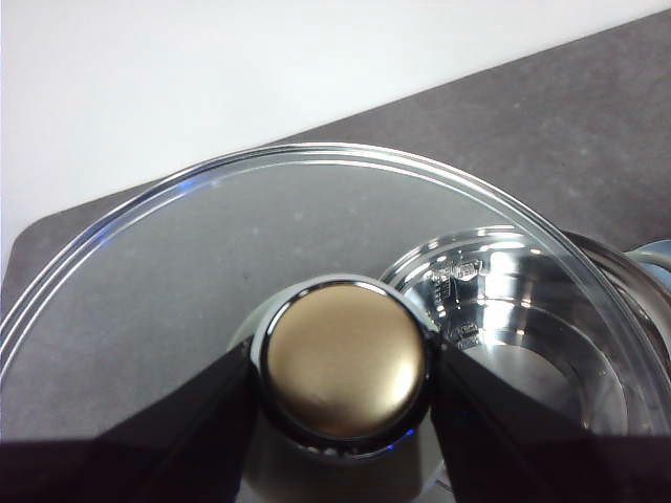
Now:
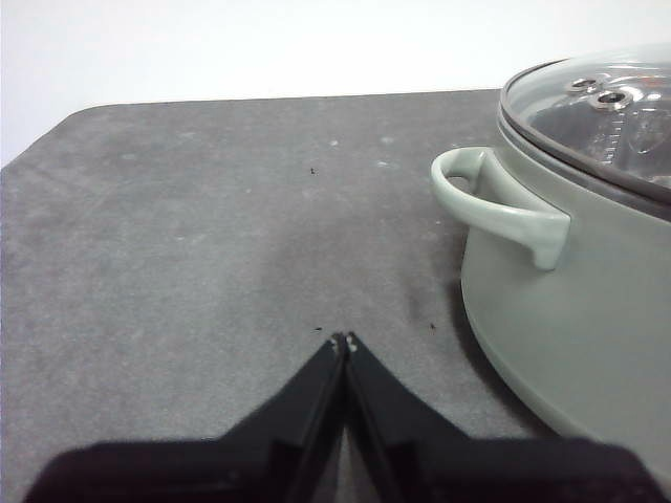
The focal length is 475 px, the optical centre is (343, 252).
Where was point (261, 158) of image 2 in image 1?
[203, 271]
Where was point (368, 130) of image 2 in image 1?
[283, 206]
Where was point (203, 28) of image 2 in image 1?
[109, 141]
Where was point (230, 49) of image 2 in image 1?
[139, 150]
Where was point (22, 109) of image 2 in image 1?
out of view
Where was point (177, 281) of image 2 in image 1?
hidden
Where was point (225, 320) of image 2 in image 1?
hidden
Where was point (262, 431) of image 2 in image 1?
on the gripper
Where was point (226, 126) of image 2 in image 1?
[162, 230]
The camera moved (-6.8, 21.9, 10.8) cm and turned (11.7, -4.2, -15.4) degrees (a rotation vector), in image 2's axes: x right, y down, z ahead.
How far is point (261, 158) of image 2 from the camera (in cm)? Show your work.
Match in image 1: (203, 271)
Lens distortion: small
Without the rotation = (203, 271) rotated by (-11.7, 4.2, 15.4) degrees = (224, 334)
Shift in y = 334 - 158 = 176 px
Pixels from centre = 334 - 252 = 82 px
Depth = (focal length · move down - pixels from centre · move ahead) / shift = (475 · 21.9 - 82 · 10.8) / 176 = (10402.5 - 885.6) / 176 = 9516.9 / 176 = 54.1 cm
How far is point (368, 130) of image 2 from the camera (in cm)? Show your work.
Match in image 1: (283, 206)
Lens distortion: small
Without the rotation = (283, 206) rotated by (-11.7, 4.2, 15.4) degrees = (319, 293)
Shift in y = 293 - 130 = 163 px
Pixels from centre = 293 - 252 = 41 px
Depth = (focal length · move down - pixels from centre · move ahead) / shift = (475 · 21.9 - 41 · 10.8) / 163 = (10402.5 - 442.8) / 163 = 9959.7 / 163 = 61.1 cm
